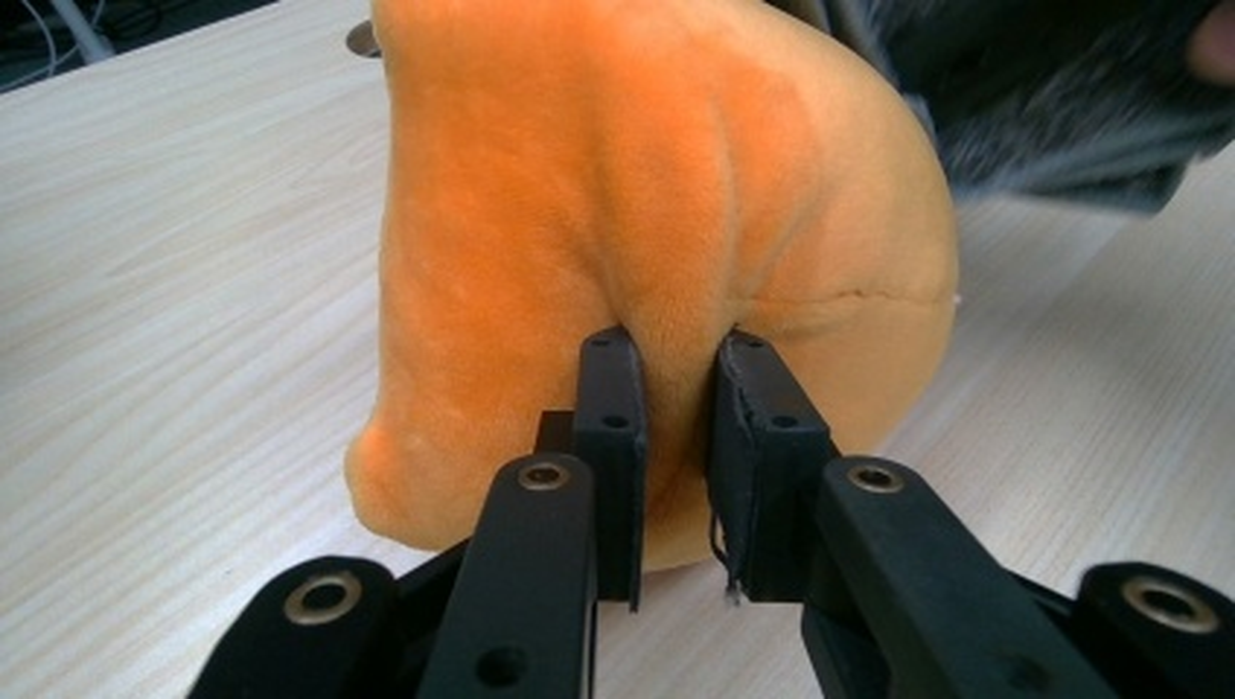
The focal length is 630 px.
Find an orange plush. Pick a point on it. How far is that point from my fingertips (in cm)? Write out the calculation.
Where the fingertips would meet: at (675, 385), depth ~ 11.2 cm
Orange plush: at (665, 179), depth ~ 9.3 cm
Forward = object depth - fingertip depth = 9.3 - 11.2 = -1.9 cm
Right of the fingertips ~ -0.3 cm
Down from the fingertips ~ -3.1 cm
Straight-line distance = sqrt(forward**2 + right**2 + down**2) = sqrt((-1.9)**2 + (-0.3)**2 + (-3.1)**2) = 3.6 cm
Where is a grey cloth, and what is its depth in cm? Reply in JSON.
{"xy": [1055, 97], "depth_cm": 15.3}
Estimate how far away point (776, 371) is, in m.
0.09
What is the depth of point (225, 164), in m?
0.27
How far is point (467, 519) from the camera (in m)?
0.11
